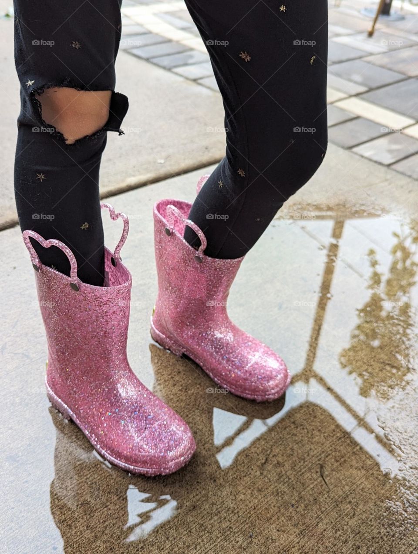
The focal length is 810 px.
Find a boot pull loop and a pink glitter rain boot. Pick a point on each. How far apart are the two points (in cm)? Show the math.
Boot pull loop: pixel (123, 232), depth ≈ 80.7 cm
Pink glitter rain boot: pixel (105, 365), depth ≈ 82.4 cm
Gap across the image ≈ 13.7 cm
Depth gap = 82.4 - 80.7 = 1.7 cm
Total distance = √(gap across the image² + depth gap²) = √(13.7² + 1.7²) = 13.8 cm
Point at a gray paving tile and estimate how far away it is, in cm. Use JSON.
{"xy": [365, 74], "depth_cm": 187.9}
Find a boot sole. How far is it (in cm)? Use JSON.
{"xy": [106, 454], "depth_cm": 82.8}
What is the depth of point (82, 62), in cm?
69.0
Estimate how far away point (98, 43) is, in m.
0.695
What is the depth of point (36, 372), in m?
0.924
